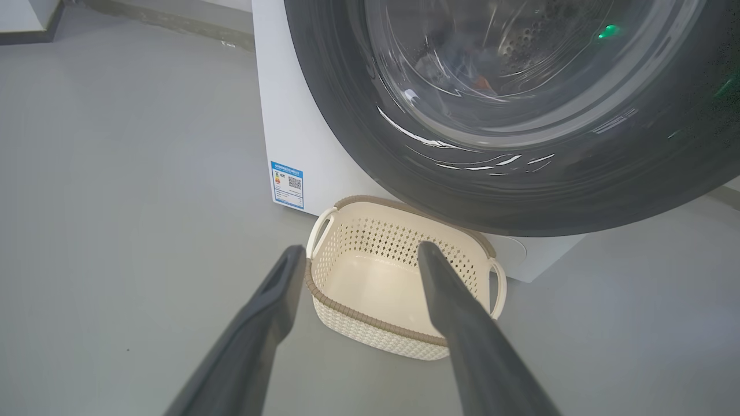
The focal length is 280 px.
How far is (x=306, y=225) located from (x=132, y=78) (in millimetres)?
772

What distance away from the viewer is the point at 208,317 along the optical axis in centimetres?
45.0

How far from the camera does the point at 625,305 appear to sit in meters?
0.616

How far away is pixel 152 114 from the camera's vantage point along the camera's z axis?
0.745 meters

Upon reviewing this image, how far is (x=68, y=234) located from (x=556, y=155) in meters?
0.819

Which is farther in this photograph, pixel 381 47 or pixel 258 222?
pixel 258 222

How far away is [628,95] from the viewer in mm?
295

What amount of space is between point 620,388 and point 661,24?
57.5cm

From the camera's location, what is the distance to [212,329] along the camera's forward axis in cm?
43.7

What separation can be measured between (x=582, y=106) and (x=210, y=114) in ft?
2.789

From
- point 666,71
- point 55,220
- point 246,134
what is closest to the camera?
point 666,71

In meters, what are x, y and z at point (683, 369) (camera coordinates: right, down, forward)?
(0.623, 0.336, 0.524)

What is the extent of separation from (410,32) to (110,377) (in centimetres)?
61.0

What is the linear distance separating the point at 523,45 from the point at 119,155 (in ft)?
2.704

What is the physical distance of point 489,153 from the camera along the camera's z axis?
382mm

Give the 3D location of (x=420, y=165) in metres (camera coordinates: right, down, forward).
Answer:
(0.070, -0.051, 0.408)

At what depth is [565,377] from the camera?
480mm

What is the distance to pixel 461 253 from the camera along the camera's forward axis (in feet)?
1.707

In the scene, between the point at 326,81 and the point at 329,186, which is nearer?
the point at 326,81

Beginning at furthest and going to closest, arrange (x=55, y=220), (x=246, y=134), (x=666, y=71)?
(x=246, y=134) > (x=55, y=220) > (x=666, y=71)

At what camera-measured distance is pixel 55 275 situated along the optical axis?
44.7 cm

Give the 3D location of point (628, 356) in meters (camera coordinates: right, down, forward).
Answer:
(0.499, 0.302, 0.527)

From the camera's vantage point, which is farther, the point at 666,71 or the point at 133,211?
the point at 133,211
